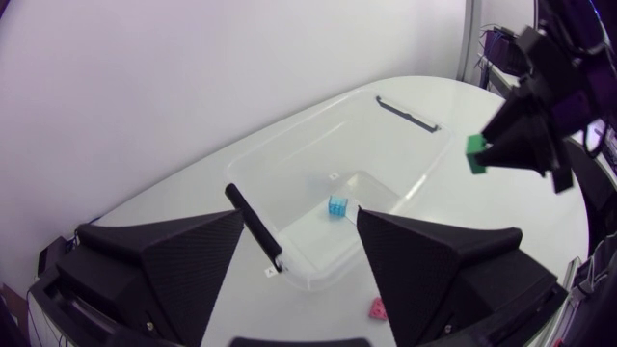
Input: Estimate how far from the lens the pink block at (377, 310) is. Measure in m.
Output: ~0.241 m.
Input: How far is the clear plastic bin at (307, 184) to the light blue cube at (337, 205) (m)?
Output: ~0.067 m.
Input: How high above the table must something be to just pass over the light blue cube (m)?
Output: ~0.033 m.
